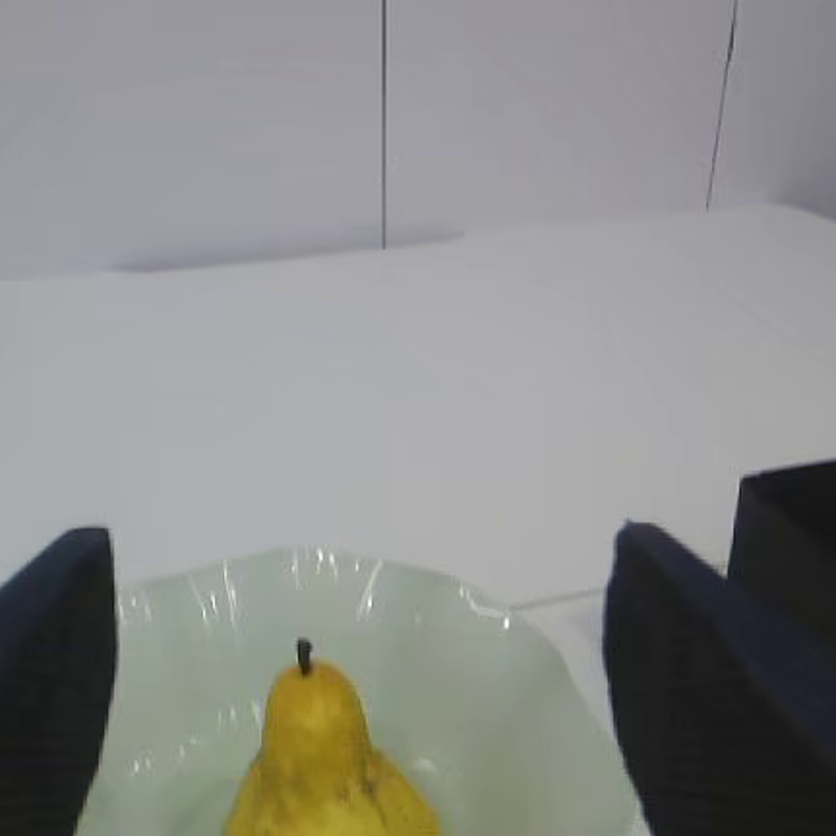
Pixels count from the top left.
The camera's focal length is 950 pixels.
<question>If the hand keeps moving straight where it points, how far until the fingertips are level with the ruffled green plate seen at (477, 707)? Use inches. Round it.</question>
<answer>7 in</answer>
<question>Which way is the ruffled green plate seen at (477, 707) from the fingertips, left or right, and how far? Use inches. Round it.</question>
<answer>right: 2 in</answer>
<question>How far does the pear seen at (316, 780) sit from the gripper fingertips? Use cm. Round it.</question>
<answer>19 cm</answer>
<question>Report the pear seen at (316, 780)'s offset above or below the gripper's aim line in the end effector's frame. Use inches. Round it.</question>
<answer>down: 6 in</answer>
